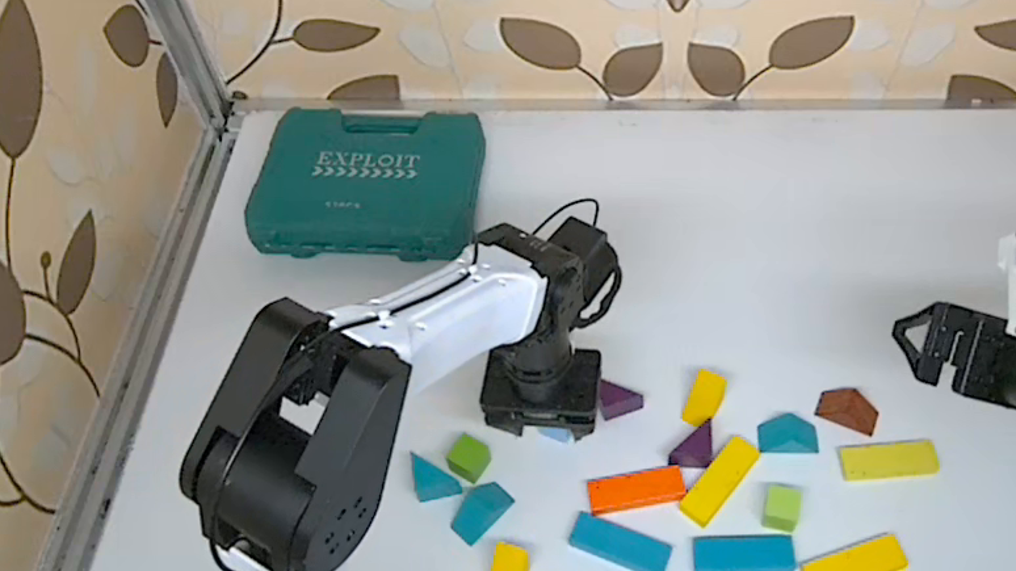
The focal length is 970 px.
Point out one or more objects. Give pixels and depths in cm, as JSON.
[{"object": "teal long block", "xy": [735, 551], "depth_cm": 87.4}, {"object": "teal triangle block", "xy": [431, 485], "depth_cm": 89.6}, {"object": "orange rectangular block", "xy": [629, 488], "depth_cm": 90.8}, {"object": "green cube", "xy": [469, 458], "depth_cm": 92.5}, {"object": "teal wedge block", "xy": [482, 509], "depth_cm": 87.9}, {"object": "dark purple triangle block", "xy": [695, 449], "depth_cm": 91.5}]
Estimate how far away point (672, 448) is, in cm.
91.5
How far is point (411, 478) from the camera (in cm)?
89.7
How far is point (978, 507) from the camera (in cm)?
89.6
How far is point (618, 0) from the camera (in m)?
1.15
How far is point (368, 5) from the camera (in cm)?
114.2
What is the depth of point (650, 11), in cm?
115.0
